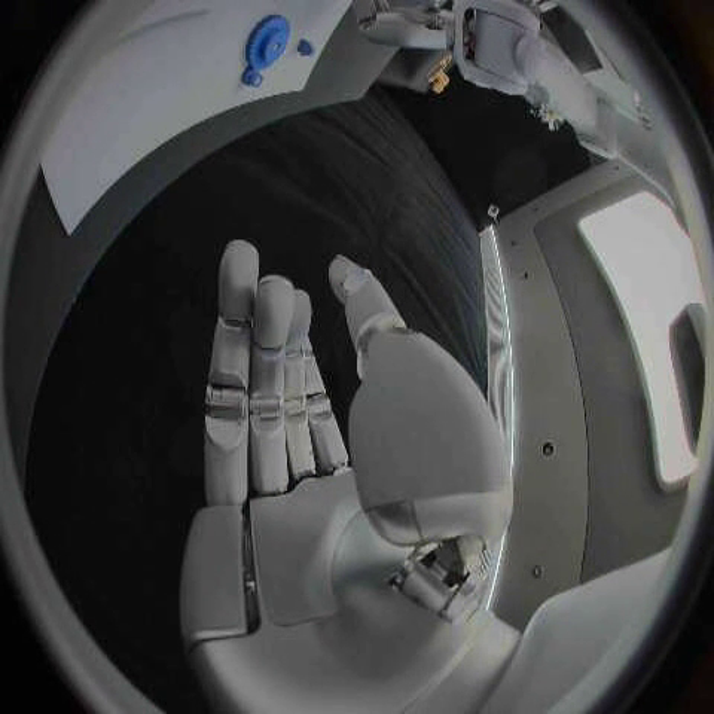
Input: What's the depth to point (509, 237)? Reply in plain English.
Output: That's 185cm.
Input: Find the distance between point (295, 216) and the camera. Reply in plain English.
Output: About 71cm.
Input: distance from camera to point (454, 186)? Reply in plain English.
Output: Around 209cm.
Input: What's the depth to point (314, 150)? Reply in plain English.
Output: Roughly 82cm.
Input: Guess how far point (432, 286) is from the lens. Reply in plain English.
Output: I'd say 124cm.
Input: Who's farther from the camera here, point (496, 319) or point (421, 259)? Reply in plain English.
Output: Probably point (496, 319).
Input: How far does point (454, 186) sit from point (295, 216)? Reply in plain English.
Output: Around 251cm.
